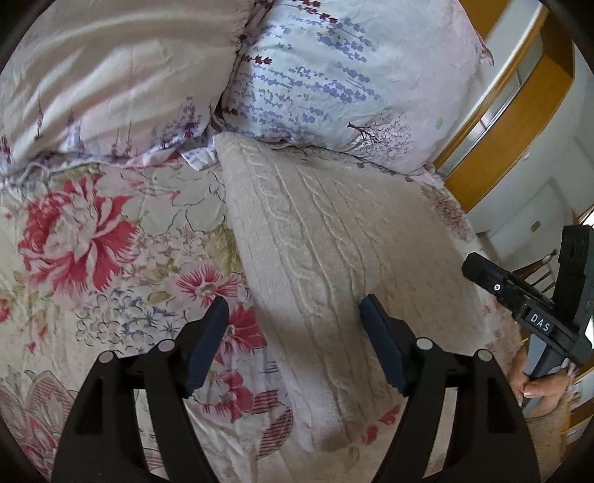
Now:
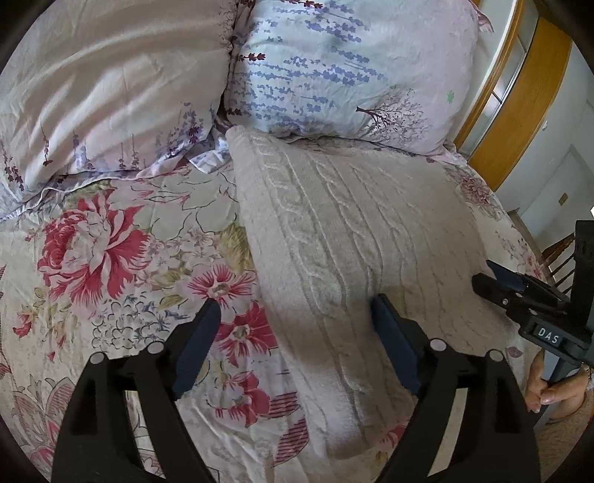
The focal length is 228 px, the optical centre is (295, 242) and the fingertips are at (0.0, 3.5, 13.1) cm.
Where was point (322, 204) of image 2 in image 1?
[308, 213]
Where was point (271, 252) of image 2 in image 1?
[262, 256]
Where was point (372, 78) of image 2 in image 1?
[369, 98]
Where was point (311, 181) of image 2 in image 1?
[299, 191]
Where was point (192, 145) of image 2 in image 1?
[186, 140]
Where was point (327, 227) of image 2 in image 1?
[314, 234]
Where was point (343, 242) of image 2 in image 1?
[327, 247]
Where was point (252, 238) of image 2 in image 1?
[242, 242]
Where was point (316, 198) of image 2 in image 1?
[303, 207]
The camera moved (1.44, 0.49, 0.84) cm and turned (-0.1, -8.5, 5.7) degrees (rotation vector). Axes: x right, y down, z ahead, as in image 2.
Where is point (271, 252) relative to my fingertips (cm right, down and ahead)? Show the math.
In image 1: (262, 256)
Lens distortion: small
With the camera's turn undone = (262, 256) rotated by (0.1, 8.5, -5.7) degrees = (298, 257)
Shift in x = 298 - 271 = 27 px
Pixels from centre = 298 - 295 = 3 px
Depth = (focal length × move right - pixels from centre × move ahead) / shift = (228 × 1.44 - 3 × 0.84) / 27 = (328.32 - 2.52) / 27 = 325.8 / 27 = 12.1 cm
Right of the camera = (x - centre x) × depth / focal length = (271 - 295) × 12.1 / 228 = -1.3 cm
Down from the camera = (y - centre y) × depth / focal length = (252 - 242) × 12.1 / 228 = 0.5 cm
Offset = (right, down, depth) - fingertips = (-1.3, 0.5, 12.1) - (0.0, 3.5, 13.1) = (-1.3, -3.0, -1.0) cm
Between the fingers? no
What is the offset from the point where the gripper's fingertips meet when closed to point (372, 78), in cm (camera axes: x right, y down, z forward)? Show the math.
In image 1: (369, 98)
Lens distortion: too large to triangulate
Estimated depth ≈ 20.2 cm
Right of the camera ≈ 8.9 cm
Down from the camera ≈ -18.9 cm
Offset = (right, down, depth) - fingertips = (8.9, -18.9, 20.2) - (0.0, 3.5, 13.1) = (8.9, -22.4, 7.1) cm
Between the fingers? no
